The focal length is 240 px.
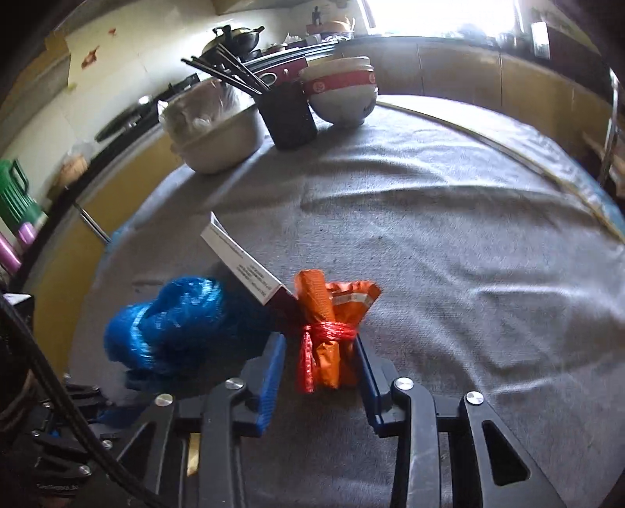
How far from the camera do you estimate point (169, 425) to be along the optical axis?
5.3 cm

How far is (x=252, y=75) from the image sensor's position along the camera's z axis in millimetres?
275

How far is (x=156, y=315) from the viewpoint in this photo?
0.129 metres

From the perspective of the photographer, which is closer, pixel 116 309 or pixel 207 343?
pixel 207 343

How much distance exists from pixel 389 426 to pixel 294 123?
1.223ft

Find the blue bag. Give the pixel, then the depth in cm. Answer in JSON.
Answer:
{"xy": [172, 324], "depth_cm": 12.2}

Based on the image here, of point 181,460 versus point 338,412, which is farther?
point 338,412

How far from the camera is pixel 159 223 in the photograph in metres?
0.323

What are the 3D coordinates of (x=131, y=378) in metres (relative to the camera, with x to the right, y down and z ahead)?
(-0.133, 0.074, 0.122)

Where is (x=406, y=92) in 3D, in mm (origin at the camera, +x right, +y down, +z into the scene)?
(478, -977, 943)

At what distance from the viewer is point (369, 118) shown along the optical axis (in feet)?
1.112

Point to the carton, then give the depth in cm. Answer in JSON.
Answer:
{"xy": [242, 265], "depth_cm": 13.9}

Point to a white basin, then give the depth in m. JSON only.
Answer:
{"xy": [215, 133], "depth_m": 0.287}

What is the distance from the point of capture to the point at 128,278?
26.5 cm

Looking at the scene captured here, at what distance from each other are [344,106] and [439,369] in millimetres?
347

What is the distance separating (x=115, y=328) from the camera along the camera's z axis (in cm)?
11.5

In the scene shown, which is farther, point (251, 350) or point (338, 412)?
point (251, 350)

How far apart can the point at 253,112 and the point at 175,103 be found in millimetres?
137

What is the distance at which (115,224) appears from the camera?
43.1cm

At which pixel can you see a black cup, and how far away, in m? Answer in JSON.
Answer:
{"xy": [289, 113], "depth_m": 0.295}

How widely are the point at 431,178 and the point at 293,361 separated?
20.9 cm

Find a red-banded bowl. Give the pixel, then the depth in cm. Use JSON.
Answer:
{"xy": [340, 93], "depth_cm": 26.7}
